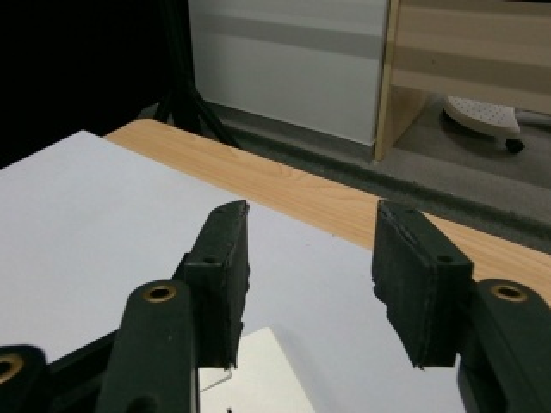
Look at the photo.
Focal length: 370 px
Please identify which of pixel column 309, row 50 and the spot at column 260, row 379 is nearest the camera. Answer: spot at column 260, row 379
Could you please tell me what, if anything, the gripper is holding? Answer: Nothing
What's the range from the camera to pixel column 427, row 370 in cm? Number only. Answer: 23.7
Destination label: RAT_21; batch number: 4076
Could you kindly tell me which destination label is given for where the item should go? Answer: The destination label is RAT_21.
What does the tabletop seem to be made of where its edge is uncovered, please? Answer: Wood or wood-look laminate
camera to pixel column 350, row 241 distance pls
Use cm. Number only. Answer: 32.9
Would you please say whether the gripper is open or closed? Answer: The gripper is open.
